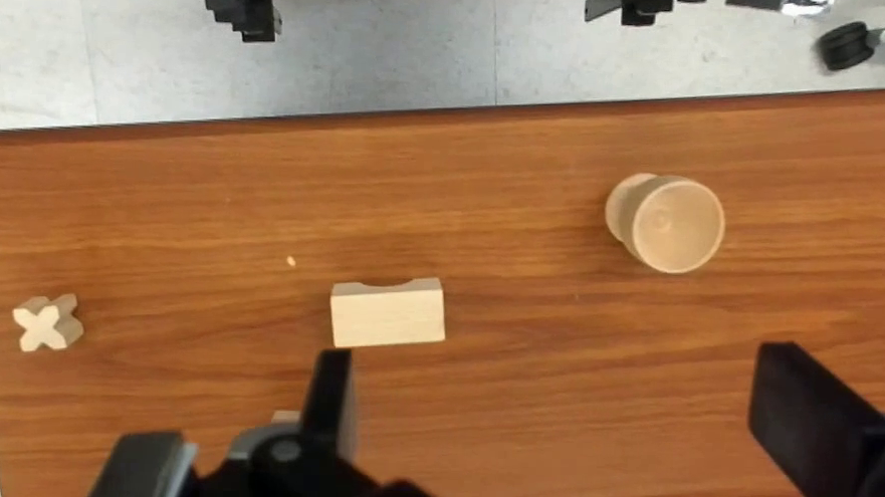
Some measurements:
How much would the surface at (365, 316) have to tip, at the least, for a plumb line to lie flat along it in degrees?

88 deg

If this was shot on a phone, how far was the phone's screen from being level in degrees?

12 deg

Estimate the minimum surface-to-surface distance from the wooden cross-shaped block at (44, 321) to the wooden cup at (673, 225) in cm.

28.8 cm

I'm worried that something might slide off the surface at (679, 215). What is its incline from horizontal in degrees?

1 deg

